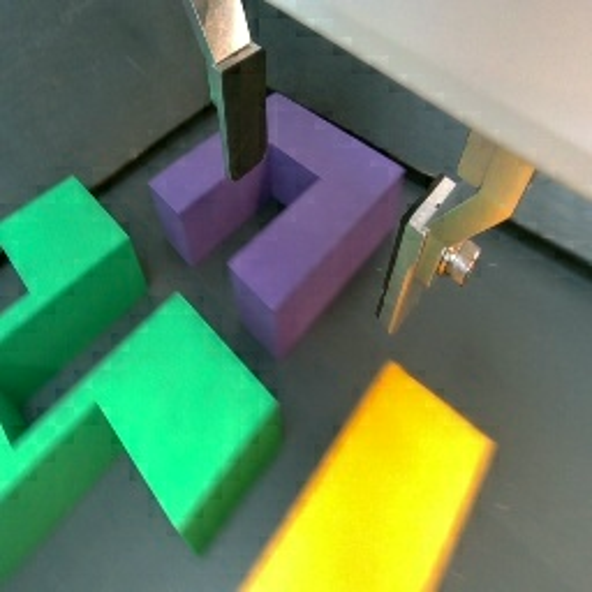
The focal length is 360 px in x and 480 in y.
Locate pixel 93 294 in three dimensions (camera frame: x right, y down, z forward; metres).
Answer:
(-0.095, -0.001, 0.174)

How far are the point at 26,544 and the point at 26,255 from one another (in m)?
0.097

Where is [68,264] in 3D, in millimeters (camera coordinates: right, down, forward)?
(-104, -12, 168)

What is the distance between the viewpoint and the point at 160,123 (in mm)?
260

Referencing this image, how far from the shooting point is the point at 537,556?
5.14 inches

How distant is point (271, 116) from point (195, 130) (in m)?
0.080

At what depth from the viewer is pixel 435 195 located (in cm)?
10.8

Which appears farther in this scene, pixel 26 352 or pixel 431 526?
pixel 26 352

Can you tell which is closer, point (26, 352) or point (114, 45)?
point (26, 352)

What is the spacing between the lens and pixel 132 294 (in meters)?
0.193

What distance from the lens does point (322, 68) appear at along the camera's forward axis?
0.266 meters

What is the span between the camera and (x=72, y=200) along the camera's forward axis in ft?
0.629

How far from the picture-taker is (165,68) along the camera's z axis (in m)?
0.262

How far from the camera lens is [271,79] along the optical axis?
0.949 feet

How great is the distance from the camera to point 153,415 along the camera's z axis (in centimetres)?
13.0

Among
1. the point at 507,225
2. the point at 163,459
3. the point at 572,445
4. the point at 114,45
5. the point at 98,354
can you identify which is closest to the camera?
the point at 163,459

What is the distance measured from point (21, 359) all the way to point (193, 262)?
0.285ft

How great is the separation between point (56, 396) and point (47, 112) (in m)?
0.137

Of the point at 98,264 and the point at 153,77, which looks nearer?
the point at 98,264

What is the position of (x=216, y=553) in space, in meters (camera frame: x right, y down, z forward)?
(-0.027, 0.072, 0.134)

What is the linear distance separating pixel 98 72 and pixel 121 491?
20.2cm

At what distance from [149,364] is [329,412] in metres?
0.077

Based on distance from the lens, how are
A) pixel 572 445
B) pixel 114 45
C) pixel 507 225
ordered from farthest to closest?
pixel 114 45 → pixel 507 225 → pixel 572 445
